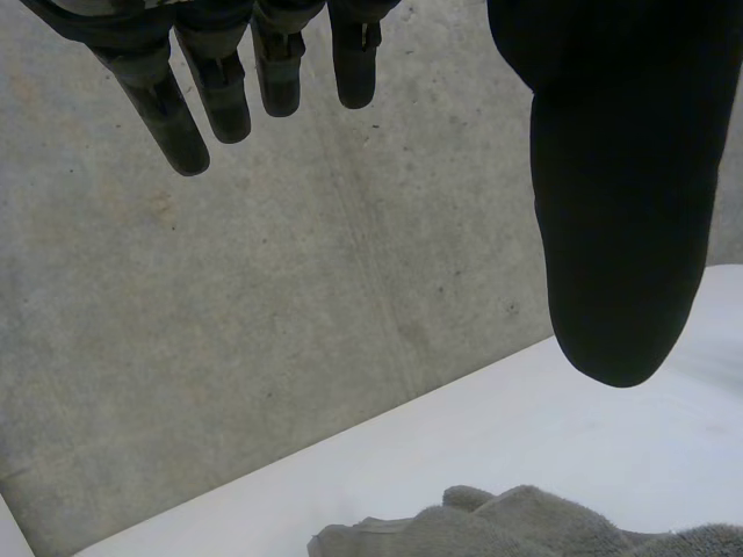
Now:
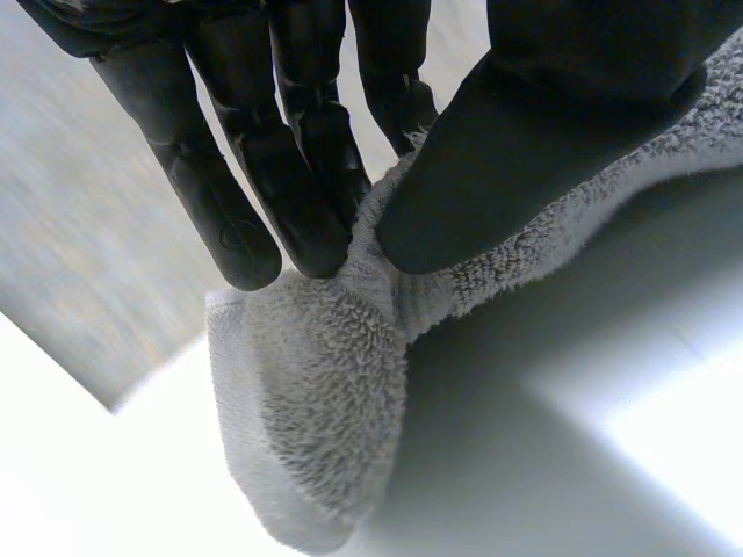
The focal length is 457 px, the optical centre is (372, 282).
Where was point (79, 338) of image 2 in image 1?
[44, 494]
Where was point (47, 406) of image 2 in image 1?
out of view
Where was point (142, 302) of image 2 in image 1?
[116, 471]
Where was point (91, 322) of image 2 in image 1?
[61, 480]
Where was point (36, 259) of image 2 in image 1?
[34, 415]
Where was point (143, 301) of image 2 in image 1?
[117, 470]
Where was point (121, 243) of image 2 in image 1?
[117, 415]
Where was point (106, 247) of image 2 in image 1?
[101, 416]
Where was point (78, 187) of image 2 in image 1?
[97, 360]
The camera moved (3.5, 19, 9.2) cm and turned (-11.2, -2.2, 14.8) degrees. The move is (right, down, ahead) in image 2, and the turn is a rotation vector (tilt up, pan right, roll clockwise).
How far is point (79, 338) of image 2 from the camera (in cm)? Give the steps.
In image 1: (44, 494)
Lens distortion: small
Corrected for the turn = (44, 494) rotated by (11.2, 2.2, -14.8) degrees = (141, 456)
Disparity in y = 456 − 338 = 118 px
Pixels from centre = 456 − 282 = 174 px
Depth = (focal length × move down − pixels from centre × move ahead) / disparity = (457 × 19 − 174 × 9.2) / 118 = (8683 − 1600.8) / 118 = 7082.2 / 118 = 60.0 cm
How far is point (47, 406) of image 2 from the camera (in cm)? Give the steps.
In image 1: out of view, so can't triangulate
Estimated depth ≈ 52.9 cm
